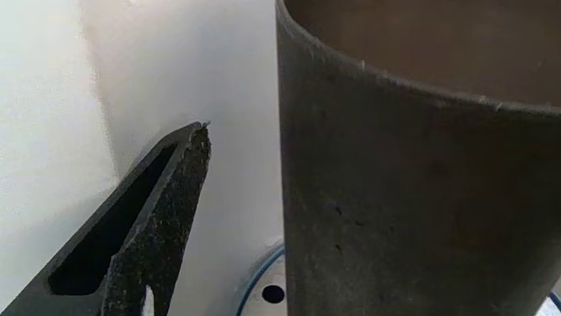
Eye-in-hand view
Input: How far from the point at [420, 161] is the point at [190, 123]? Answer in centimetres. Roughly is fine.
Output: Close to 8 centimetres.
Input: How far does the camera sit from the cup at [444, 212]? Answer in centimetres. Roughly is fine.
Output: About 9 centimetres.
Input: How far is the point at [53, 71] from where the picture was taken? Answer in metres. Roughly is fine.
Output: Roughly 0.11 metres.
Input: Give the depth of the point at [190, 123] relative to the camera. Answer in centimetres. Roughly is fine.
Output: 14 centimetres from the camera.
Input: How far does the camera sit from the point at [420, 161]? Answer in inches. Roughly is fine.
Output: Approximately 3 inches.
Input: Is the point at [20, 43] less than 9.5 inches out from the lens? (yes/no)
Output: yes
